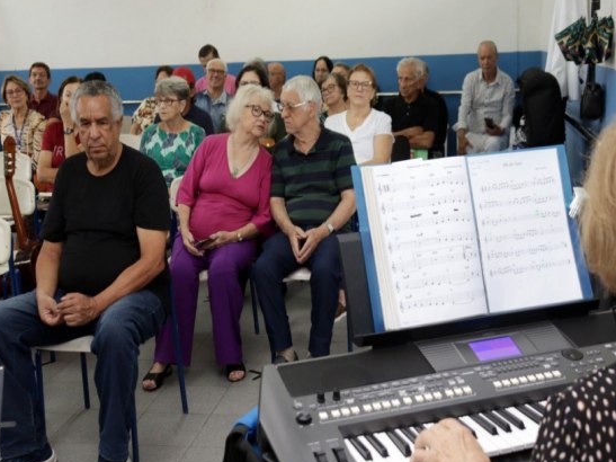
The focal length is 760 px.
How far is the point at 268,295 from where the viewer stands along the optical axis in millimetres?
3348

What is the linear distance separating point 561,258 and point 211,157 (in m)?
2.32

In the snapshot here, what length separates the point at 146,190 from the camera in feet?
9.11

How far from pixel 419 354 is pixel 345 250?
0.85 ft

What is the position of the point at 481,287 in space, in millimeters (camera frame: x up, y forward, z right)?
(-119, 1575, 364)

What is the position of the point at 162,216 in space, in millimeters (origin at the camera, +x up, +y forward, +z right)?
(51, 2779, -531)

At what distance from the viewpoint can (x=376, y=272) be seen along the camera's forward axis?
153 centimetres

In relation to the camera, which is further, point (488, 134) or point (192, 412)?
point (488, 134)

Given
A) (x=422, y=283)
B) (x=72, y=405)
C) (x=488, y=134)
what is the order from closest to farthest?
(x=422, y=283) < (x=72, y=405) < (x=488, y=134)

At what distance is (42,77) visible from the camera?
681 centimetres

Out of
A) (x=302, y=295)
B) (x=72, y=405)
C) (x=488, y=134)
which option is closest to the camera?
(x=72, y=405)

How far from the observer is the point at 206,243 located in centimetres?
345

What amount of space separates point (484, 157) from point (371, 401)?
60 cm

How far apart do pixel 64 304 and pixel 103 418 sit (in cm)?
40

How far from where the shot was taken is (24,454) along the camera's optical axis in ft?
8.51

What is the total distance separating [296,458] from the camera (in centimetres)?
121

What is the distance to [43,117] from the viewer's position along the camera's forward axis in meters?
6.03

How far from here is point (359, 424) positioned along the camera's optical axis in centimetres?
129

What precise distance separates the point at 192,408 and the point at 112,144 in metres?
1.11

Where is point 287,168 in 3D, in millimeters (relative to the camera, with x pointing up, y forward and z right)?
(294, 3562, -95)

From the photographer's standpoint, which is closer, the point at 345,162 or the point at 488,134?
the point at 345,162

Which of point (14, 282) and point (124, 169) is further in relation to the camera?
point (14, 282)

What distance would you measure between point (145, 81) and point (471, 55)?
338 centimetres
